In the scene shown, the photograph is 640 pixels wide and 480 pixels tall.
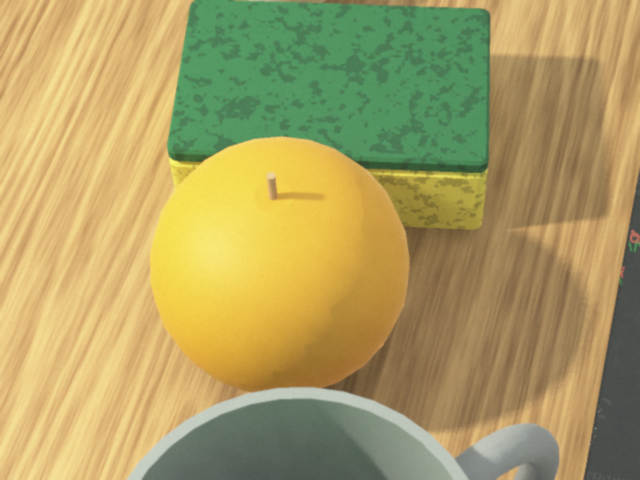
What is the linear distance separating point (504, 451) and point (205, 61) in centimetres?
19.1

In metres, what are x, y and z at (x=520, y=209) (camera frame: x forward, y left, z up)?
(0.494, -0.068, 0.010)

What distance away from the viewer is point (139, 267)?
48.6 centimetres

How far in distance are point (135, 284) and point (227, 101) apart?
6.8cm

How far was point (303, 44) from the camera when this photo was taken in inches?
19.18

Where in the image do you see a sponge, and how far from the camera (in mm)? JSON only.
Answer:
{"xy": [345, 94], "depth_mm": 474}

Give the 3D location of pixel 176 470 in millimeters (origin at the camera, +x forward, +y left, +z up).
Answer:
(353, 35, -56)

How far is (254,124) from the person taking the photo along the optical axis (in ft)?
1.538

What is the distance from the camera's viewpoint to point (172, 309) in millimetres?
421

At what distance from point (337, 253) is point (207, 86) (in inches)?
3.88

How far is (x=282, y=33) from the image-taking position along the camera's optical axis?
490 mm

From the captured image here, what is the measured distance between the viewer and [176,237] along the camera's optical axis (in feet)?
1.369

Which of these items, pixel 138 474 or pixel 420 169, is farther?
pixel 420 169

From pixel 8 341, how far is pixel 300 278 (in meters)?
0.119

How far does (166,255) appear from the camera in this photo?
0.420 metres

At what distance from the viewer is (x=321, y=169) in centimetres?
42.0

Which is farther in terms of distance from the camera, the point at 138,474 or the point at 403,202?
the point at 403,202

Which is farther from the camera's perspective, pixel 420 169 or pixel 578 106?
pixel 578 106
